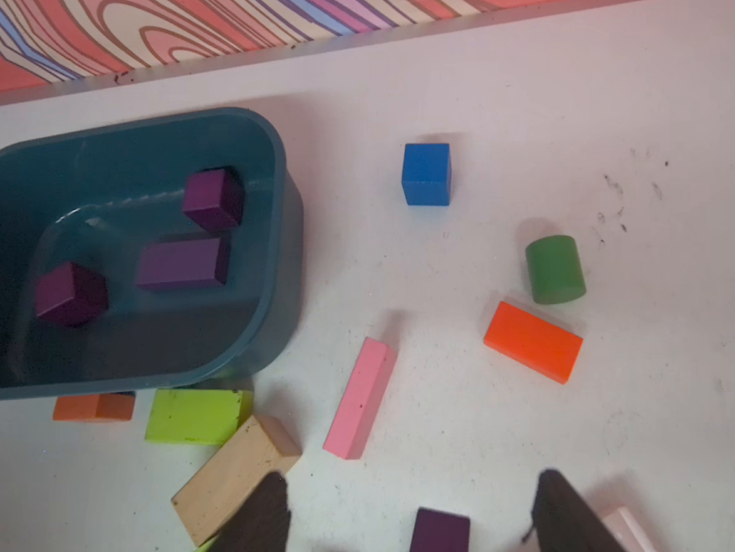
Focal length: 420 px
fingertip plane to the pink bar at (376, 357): 128 millimeters
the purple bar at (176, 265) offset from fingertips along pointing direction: 200 millimeters
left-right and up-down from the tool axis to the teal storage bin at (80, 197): 267 millimeters left; 24 millimeters down
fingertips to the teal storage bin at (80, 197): 372 millimeters
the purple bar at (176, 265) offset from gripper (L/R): 167 millimeters left
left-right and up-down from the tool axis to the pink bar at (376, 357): 20 millimeters left; 67 millimeters down
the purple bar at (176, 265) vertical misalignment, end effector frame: 51 millimeters down
